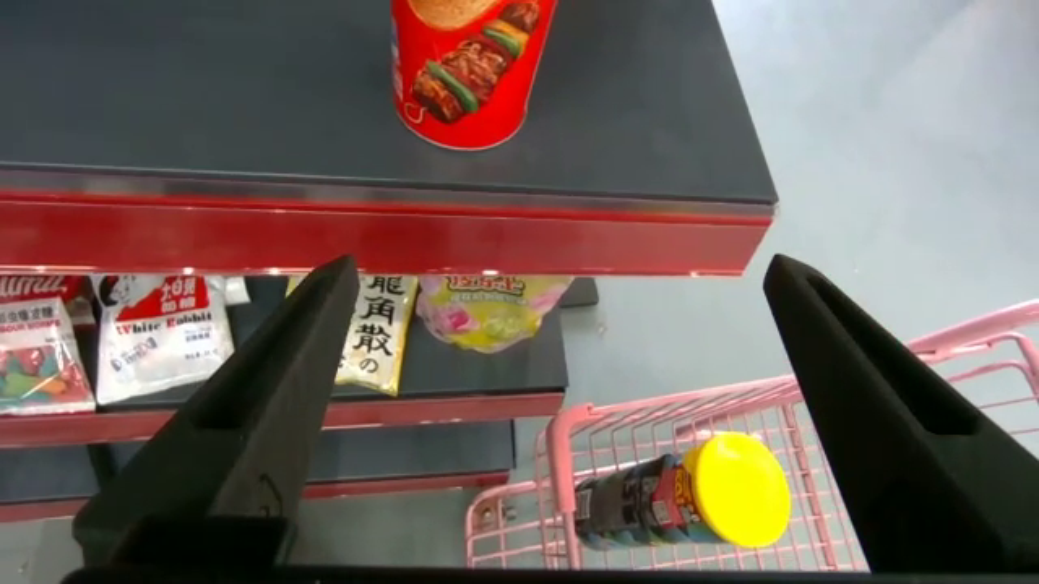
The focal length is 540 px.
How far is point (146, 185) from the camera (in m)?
0.213
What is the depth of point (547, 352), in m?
0.658
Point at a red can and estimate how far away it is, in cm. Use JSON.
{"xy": [466, 41], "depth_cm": 19.1}
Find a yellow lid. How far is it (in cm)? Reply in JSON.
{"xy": [741, 489], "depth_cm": 32.8}
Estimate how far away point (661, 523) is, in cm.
36.6
